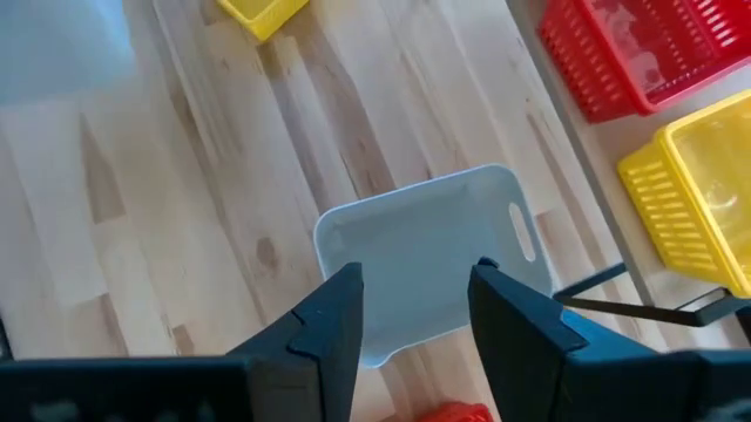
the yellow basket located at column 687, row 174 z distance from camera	22.5 centimeters
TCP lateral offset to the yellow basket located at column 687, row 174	Right by 17.2 centimeters
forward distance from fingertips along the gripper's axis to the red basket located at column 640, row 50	25.0 centimeters
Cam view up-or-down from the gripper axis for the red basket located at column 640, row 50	Up
